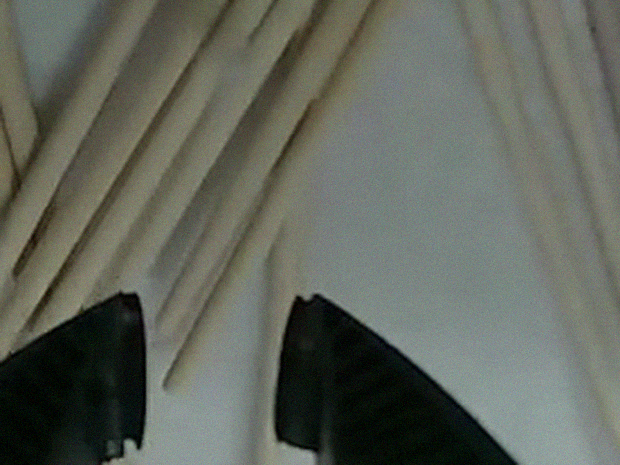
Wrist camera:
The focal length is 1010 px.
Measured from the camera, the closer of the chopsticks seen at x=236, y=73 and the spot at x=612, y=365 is the chopsticks seen at x=236, y=73.
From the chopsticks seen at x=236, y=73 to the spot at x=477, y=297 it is seven centimetres.
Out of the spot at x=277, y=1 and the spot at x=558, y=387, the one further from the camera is the spot at x=558, y=387.
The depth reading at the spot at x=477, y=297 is twenty-one centimetres.
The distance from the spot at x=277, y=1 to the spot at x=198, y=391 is eight centimetres.
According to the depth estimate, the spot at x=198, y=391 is twenty-one centimetres from the camera.
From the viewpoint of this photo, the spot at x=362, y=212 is twenty centimetres away.
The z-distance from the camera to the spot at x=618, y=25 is twenty centimetres.
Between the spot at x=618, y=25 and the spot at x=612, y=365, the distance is seven centimetres.
